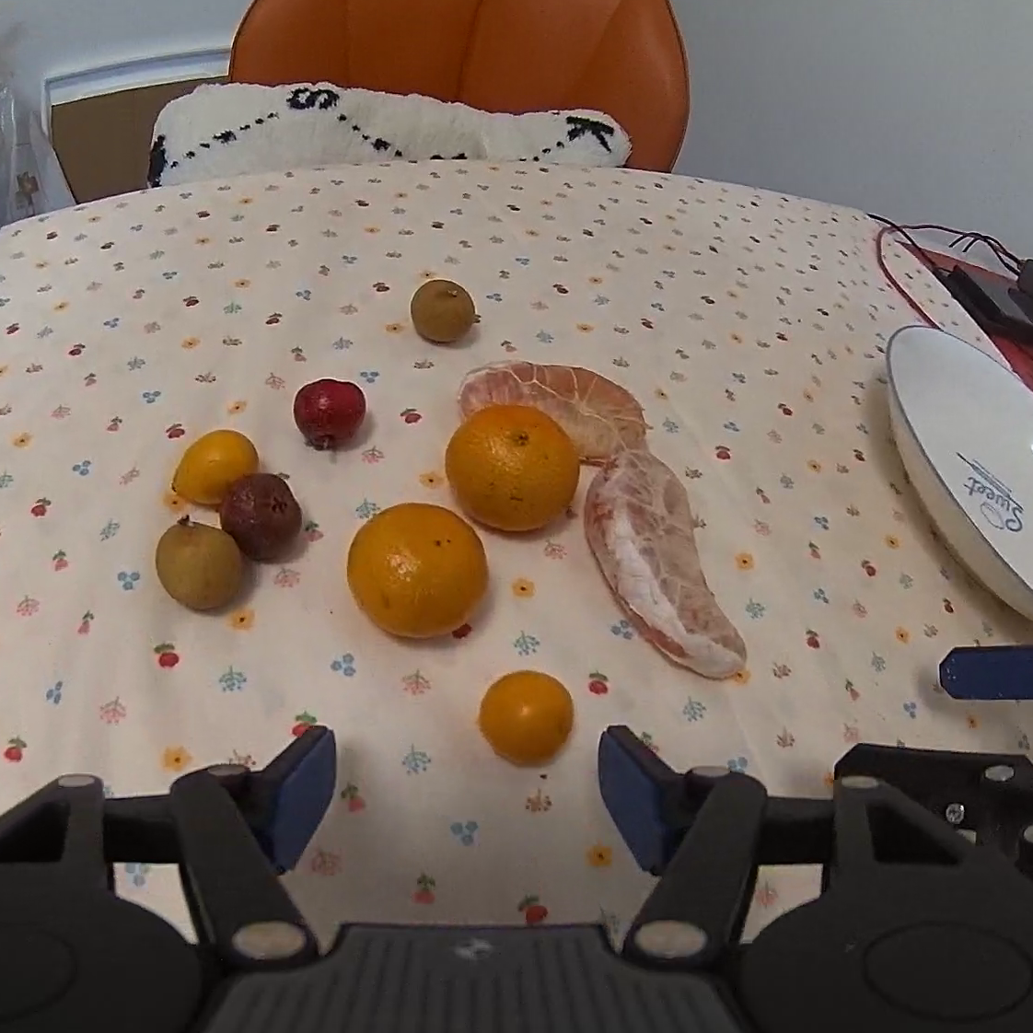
The red fruit seen at column 329, row 409 measures 25 mm across.
The small round orange citrus fruit seen at column 415, row 562 measures 39 mm across.
Ranking the small round orange citrus fruit seen at column 415, row 562 and the red fruit seen at column 329, row 409 by depth, the farther comes out as the red fruit.
Judging by eye, the brown-green fruit seen at column 201, row 566 is 182 mm from the camera.
